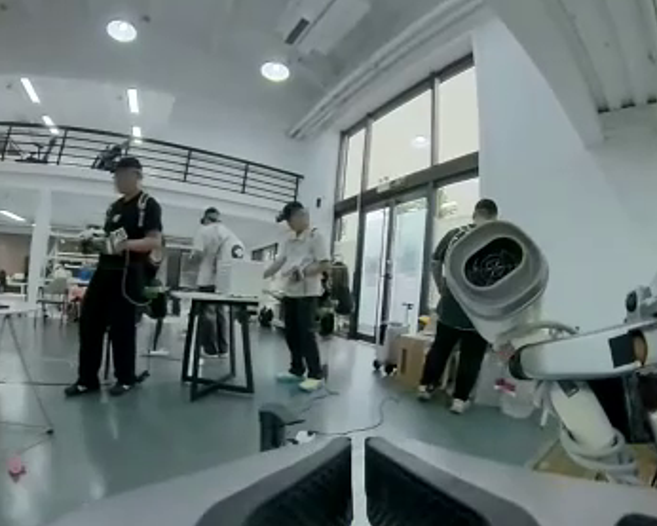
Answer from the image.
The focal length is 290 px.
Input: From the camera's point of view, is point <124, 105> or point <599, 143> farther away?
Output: point <124, 105>
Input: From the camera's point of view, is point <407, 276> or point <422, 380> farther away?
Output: point <407, 276>
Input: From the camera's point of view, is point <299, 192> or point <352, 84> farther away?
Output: point <299, 192>
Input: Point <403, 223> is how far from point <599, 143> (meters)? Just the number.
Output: 2.79
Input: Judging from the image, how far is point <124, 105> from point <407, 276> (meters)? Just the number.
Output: 6.74
